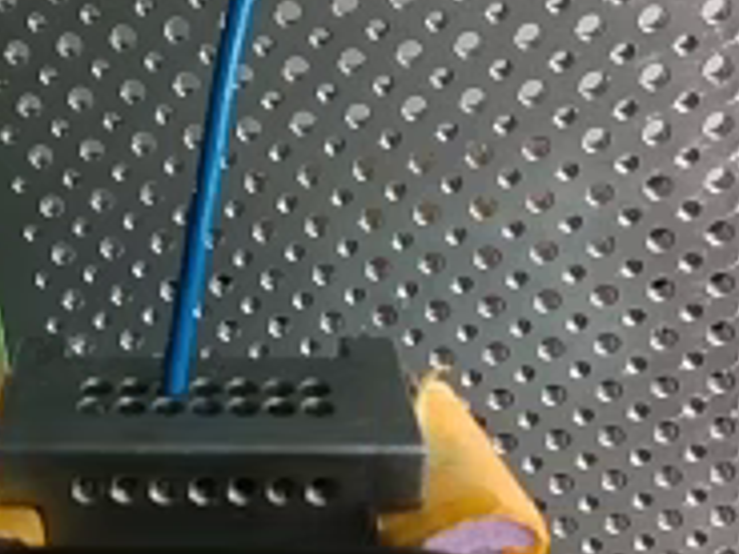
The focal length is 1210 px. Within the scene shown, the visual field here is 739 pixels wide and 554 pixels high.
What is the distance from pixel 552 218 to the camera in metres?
0.454

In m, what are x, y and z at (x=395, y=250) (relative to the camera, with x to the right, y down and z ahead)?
(0.010, -0.010, 0.459)

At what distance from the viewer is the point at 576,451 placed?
0.494 metres

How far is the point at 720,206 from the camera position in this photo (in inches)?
17.85

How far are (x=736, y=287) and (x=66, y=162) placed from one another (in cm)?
25.0

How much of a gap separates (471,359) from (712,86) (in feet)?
0.428

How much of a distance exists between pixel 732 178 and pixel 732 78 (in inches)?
1.47

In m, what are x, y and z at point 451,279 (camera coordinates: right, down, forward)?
(0.030, 0.001, 0.464)

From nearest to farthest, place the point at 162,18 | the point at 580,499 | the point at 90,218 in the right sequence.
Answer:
the point at 162,18, the point at 90,218, the point at 580,499

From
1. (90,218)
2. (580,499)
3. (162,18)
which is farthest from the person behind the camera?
(580,499)

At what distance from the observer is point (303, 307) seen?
1.546 ft

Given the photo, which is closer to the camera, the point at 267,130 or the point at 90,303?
the point at 267,130

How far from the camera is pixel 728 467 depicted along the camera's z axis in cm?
50.0

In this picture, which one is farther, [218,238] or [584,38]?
[218,238]

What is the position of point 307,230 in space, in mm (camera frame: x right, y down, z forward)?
(-23, -17, 456)

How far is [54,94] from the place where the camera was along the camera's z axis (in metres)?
0.432

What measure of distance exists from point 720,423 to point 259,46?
0.754 ft

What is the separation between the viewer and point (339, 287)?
46.4cm

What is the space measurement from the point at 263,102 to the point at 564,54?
10.5 centimetres

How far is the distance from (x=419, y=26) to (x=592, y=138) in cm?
7.4

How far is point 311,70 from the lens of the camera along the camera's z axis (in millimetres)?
431

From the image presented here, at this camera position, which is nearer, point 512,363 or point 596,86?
point 596,86

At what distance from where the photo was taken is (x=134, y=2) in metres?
0.420
